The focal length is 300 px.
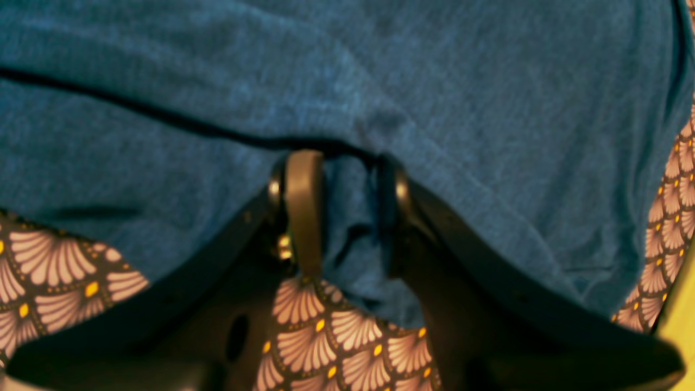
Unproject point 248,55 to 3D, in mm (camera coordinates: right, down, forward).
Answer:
(-38, -53, 112)

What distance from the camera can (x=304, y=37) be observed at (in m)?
0.12

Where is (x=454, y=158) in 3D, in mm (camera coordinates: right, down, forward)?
(55, -20, 155)

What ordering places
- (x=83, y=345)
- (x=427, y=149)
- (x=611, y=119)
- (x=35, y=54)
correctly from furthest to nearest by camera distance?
(x=611, y=119) > (x=427, y=149) > (x=35, y=54) > (x=83, y=345)

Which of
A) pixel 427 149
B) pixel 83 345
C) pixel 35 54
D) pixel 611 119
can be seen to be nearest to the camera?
pixel 83 345

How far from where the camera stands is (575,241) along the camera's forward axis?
7.50 inches

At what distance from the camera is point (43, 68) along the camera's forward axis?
9.3 cm

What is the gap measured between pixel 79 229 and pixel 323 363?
4.82 inches

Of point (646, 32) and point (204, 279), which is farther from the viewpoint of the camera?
point (646, 32)

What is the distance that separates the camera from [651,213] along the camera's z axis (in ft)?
0.72

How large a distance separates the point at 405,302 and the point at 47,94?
0.15 meters

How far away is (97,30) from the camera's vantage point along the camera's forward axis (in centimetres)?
9.7

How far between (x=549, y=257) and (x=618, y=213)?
0.08 metres

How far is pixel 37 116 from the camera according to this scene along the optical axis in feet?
0.31

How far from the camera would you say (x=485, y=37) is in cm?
15.7

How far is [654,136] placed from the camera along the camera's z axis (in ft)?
0.66

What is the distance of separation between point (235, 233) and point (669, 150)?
0.30 m

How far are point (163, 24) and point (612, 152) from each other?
0.26 meters

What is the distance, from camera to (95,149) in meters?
0.10

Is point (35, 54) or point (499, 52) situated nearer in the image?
point (35, 54)

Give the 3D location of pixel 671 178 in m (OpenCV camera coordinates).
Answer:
(0.245, -0.013, 0.222)

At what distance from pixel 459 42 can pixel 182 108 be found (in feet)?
0.44

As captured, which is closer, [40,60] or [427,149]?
[40,60]
